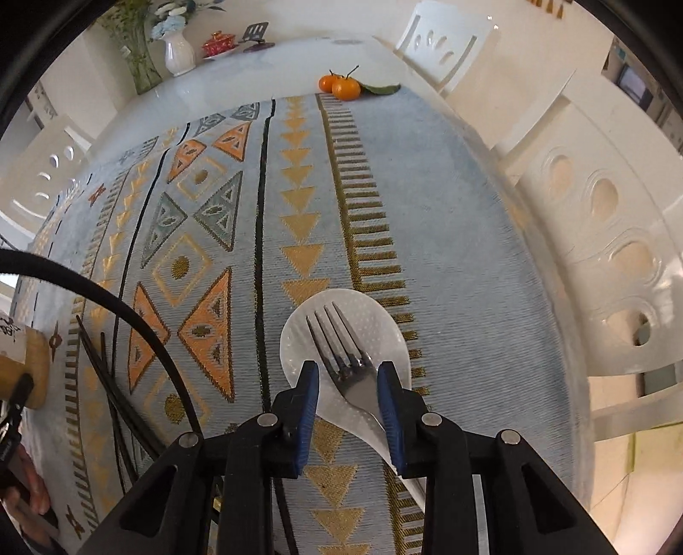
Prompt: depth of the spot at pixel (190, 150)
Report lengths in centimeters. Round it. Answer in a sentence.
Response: The distance from the camera to the spot at pixel (190, 150) is 22cm.

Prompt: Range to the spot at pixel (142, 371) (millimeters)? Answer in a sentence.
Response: The spot at pixel (142, 371) lies at roughly 141mm from the camera.

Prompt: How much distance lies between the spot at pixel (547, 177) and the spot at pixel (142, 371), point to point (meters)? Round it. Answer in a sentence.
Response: The vector from the spot at pixel (547, 177) to the spot at pixel (142, 371) has a length of 0.43m.

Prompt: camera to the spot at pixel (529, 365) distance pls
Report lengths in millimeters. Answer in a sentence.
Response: The spot at pixel (529, 365) lies at roughly 134mm from the camera.

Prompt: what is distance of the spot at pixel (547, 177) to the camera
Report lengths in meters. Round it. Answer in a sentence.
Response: Looking through the camera, the spot at pixel (547, 177) is about 0.21m away.

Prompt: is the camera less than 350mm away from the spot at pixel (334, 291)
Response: yes

